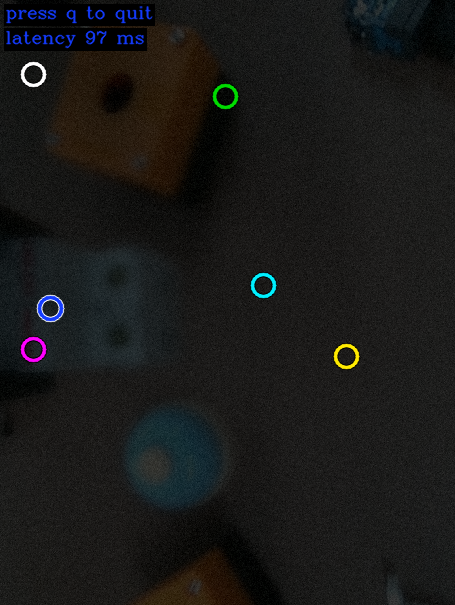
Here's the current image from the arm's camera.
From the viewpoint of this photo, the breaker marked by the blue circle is 137 mm away.
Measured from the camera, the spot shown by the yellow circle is 275 mm away.
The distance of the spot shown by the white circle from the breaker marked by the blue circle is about 304 mm.
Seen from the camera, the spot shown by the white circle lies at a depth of 373 mm.
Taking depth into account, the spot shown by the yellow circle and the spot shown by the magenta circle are 184 mm apart.
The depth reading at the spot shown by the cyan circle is 296 mm.
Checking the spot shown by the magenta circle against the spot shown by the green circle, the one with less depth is the spot shown by the magenta circle.
